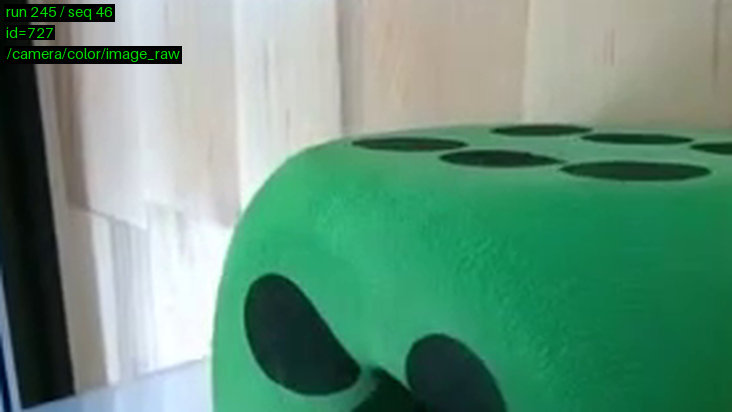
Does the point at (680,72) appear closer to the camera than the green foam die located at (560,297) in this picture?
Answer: no
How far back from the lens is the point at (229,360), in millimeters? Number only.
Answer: 118
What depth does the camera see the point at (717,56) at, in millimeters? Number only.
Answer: 126
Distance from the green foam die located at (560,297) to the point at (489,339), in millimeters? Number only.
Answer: 8
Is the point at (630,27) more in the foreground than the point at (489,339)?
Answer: no
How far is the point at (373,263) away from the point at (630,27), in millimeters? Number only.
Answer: 72
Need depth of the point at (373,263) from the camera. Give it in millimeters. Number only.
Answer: 89
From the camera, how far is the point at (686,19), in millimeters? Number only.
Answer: 128
